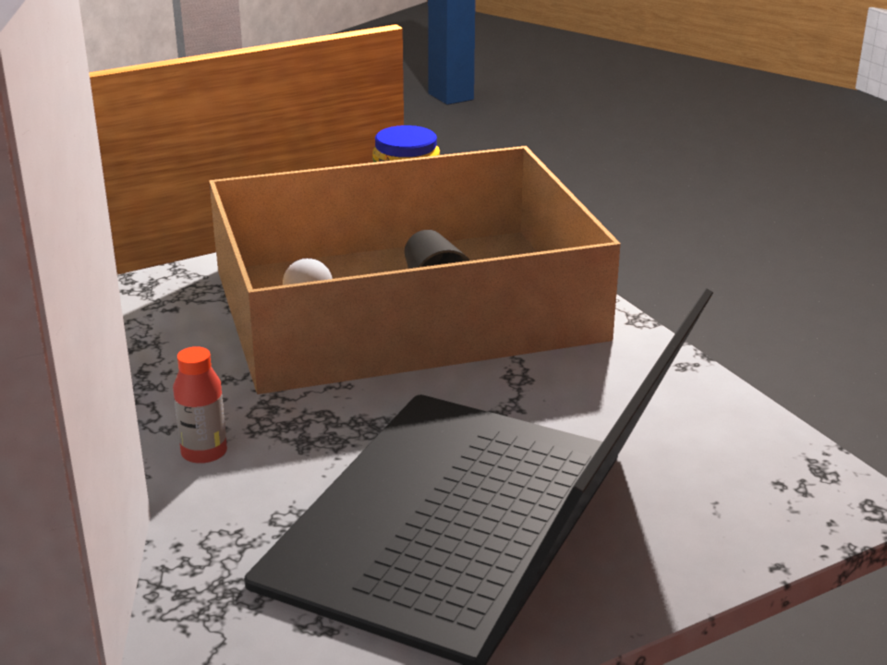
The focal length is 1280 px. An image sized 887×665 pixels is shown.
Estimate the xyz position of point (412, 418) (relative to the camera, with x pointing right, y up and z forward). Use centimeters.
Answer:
(-3.1, -8.6, 127.1)

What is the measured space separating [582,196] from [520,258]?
2.194 meters

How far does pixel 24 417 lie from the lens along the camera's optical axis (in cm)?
81.8

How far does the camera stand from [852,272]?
3098mm

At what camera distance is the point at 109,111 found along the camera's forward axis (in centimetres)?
170.9

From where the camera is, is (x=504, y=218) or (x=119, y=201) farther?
(x=119, y=201)

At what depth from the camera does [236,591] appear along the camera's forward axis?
1064mm

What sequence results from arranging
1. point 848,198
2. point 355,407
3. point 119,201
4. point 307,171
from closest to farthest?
point 355,407
point 307,171
point 119,201
point 848,198

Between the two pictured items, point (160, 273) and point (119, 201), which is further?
point (119, 201)

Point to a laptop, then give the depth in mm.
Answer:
(447,522), 1126 mm

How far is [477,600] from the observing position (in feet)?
3.396

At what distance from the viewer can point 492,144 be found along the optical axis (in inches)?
151.13

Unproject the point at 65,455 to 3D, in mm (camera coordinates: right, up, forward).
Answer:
(-249, -81, 844)

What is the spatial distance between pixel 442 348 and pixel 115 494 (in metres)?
0.466

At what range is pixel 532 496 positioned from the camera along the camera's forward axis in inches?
45.57

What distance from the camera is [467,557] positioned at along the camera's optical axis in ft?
3.553

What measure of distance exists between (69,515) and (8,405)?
0.092 m

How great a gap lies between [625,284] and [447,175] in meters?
1.501
